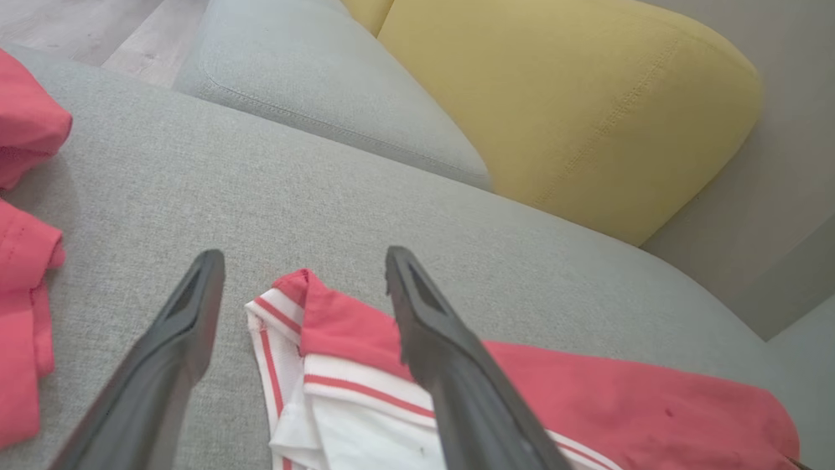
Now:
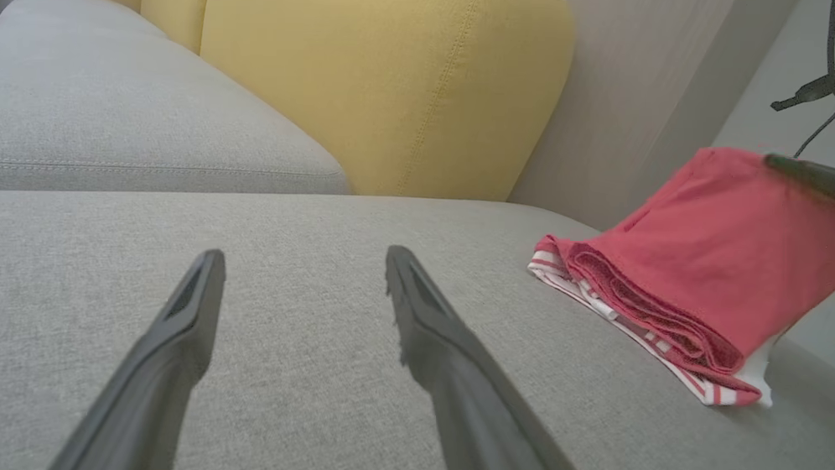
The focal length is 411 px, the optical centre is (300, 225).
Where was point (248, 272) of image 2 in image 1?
[427, 214]
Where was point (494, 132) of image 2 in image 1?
[644, 179]
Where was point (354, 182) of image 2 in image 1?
[493, 188]
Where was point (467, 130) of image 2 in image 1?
[618, 171]
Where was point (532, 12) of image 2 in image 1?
[719, 80]
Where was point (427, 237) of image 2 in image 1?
[554, 240]
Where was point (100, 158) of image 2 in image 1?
[313, 113]
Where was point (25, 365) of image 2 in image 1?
[322, 215]
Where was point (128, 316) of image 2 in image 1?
[365, 212]
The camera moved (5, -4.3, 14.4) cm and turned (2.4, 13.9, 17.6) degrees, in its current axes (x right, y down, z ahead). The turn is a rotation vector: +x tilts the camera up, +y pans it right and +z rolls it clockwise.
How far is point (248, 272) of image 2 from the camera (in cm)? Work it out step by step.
Match in image 1: (427, 214)
Lens distortion: small
Without the rotation = (427, 214) rotated by (-2.4, -13.9, -17.6) degrees = (319, 210)
Parallax in x = 319 − 248 = 71 px
Pixels from centre = 319 − 300 = 19 px
Depth = (focal length × move right − pixels from centre × move ahead) / parallax = (411 × 5 − 19 × 14.4) / 71 = (2055 − 273.6) / 71 = 1781.4 / 71 = 25.1 cm
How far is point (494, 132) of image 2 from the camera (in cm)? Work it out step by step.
Match in image 1: (644, 179)
Lens distortion: too large to triangulate
Estimated depth ≈ 64.9 cm
